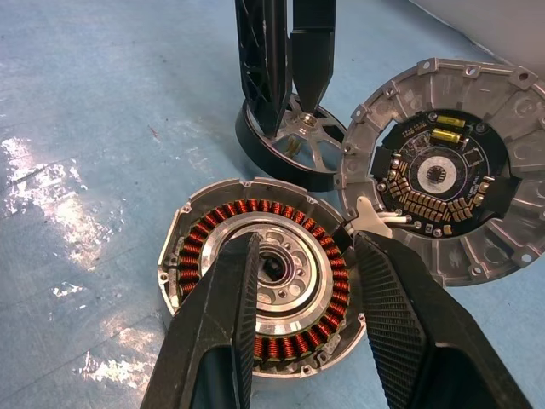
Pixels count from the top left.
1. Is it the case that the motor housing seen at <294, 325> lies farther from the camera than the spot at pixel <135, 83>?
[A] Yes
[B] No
[B] No
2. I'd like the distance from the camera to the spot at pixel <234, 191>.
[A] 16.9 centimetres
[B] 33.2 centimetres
[A] 16.9 centimetres
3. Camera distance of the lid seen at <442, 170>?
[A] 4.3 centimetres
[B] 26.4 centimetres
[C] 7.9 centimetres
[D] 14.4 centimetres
[D] 14.4 centimetres
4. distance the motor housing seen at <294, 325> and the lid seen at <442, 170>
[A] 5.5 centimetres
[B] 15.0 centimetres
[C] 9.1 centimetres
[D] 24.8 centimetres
[C] 9.1 centimetres
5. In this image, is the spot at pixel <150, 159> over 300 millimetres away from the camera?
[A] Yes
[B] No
[B] No
